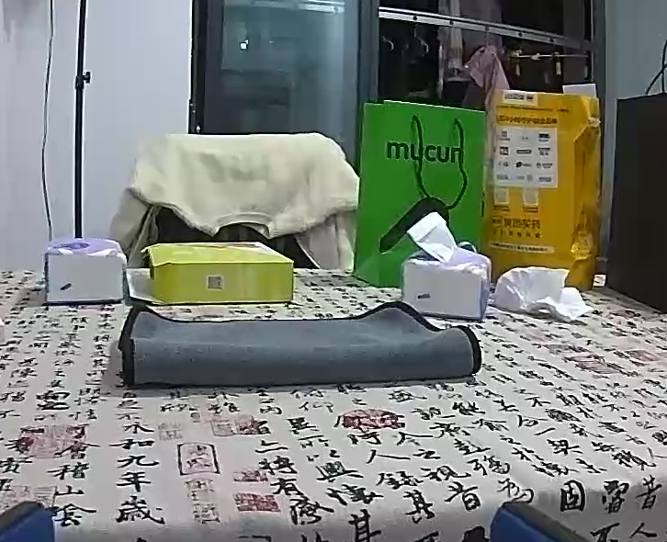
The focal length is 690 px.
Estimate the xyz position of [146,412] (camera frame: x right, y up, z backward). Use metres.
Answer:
(-0.128, -0.096, -0.451)

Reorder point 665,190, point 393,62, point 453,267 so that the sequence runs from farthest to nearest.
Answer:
point 393,62 > point 665,190 > point 453,267

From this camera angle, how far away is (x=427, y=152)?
988 mm

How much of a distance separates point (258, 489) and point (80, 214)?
6.198 ft

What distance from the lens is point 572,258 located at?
1019 mm

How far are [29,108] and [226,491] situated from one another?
192.7 centimetres

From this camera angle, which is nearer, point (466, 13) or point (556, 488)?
point (556, 488)

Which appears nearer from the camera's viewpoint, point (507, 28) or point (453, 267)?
point (453, 267)

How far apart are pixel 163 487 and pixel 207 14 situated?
225.8 cm

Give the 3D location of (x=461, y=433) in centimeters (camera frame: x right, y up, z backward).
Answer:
(8.7, -10.7, -44.5)

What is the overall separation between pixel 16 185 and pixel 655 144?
177.1 centimetres

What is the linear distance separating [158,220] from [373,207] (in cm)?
86.8

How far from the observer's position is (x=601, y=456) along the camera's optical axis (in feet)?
1.347

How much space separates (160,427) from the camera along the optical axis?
42.7cm

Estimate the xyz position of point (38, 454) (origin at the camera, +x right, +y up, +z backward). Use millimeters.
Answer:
(-175, -107, -370)

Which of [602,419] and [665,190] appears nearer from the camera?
[602,419]

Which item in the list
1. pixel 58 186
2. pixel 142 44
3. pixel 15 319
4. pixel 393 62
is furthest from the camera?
pixel 393 62

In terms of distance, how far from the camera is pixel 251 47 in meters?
2.449

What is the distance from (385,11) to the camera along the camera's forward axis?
3151mm

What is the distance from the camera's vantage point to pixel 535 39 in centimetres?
343.5

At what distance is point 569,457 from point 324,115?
2272 mm

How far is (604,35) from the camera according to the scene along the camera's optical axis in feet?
8.922

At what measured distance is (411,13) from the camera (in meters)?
3.252
